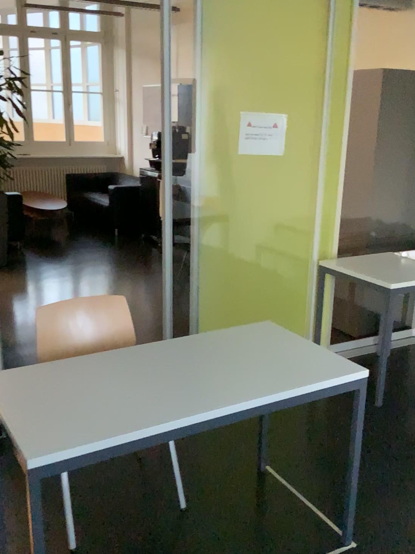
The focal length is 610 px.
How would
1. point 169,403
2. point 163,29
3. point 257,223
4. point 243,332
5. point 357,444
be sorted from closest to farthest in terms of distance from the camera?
point 169,403 → point 357,444 → point 243,332 → point 163,29 → point 257,223

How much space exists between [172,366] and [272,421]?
132cm

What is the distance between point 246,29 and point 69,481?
2434 mm

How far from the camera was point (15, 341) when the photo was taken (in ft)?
14.3

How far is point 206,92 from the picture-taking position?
3229mm

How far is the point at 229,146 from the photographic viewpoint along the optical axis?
11.1 ft

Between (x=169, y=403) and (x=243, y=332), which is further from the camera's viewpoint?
(x=243, y=332)

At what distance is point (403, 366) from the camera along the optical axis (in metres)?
4.01

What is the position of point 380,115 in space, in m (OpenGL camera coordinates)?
(1.18, 1.10, -4.12)

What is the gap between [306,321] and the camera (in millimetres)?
3940

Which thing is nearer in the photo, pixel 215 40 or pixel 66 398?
pixel 66 398

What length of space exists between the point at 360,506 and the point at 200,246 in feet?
5.26

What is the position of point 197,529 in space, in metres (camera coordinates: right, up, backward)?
(-0.04, -1.00, -2.39)

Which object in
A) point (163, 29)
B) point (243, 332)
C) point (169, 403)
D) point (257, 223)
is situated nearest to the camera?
point (169, 403)

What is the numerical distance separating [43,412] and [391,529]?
1488 millimetres

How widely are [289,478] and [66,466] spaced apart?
1393mm

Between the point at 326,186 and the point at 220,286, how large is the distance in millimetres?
895

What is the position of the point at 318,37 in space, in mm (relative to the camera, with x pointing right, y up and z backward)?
(629, 1360, -3472)

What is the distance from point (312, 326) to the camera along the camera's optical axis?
3.96 meters

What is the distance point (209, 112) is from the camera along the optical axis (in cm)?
326

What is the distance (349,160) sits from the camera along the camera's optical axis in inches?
168

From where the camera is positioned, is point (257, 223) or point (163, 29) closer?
point (163, 29)

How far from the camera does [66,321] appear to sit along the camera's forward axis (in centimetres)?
253
